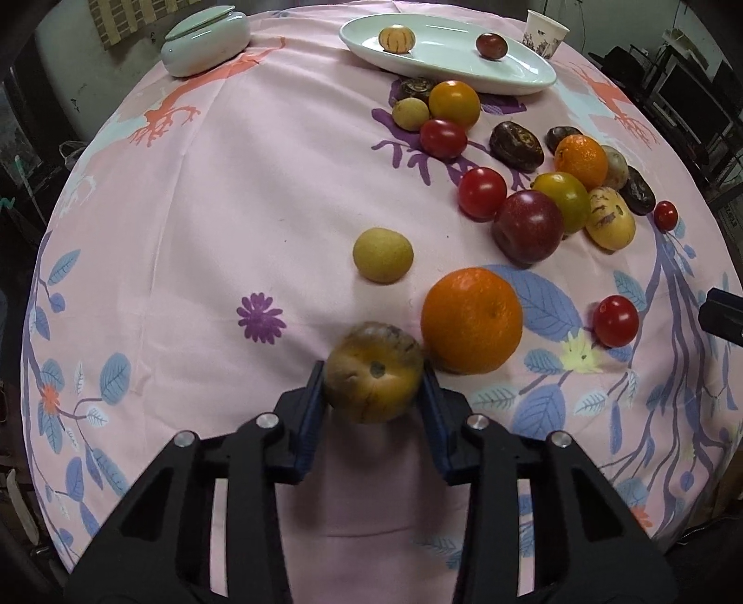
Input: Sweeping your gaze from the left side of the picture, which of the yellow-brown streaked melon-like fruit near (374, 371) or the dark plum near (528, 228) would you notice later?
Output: the dark plum
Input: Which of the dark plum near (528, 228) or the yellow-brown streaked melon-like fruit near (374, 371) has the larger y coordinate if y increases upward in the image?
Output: the dark plum
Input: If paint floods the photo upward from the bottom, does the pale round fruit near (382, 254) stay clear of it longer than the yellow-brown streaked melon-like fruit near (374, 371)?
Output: yes
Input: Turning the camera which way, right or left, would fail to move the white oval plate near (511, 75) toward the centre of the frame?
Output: left
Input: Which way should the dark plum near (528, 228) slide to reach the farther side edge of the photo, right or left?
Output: left
